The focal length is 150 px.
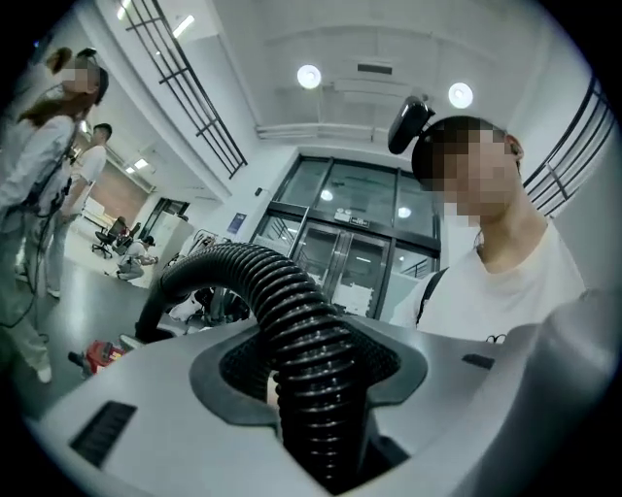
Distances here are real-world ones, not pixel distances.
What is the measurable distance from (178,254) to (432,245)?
15.865ft

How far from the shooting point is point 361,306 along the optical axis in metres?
2.173

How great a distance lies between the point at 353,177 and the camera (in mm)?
3299

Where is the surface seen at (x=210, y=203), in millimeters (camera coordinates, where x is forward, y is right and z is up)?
(3218, -2506, 1096)

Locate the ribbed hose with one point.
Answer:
(293, 321)

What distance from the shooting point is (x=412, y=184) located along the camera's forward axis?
9.646ft

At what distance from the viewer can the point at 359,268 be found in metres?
2.400

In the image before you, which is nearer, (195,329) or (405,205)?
(195,329)

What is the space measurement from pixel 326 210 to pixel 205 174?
2610mm

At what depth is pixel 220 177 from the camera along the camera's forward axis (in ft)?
8.934

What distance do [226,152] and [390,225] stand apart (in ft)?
13.095

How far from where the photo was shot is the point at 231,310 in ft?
8.924

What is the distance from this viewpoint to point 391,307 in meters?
2.095

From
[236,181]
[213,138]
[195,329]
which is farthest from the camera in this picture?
[236,181]

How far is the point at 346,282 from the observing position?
2343 millimetres

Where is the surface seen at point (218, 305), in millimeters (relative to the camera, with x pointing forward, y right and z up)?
(2063, -1483, -949)

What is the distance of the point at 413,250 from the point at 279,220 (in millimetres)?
2743

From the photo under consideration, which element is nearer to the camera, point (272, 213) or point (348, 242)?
point (348, 242)
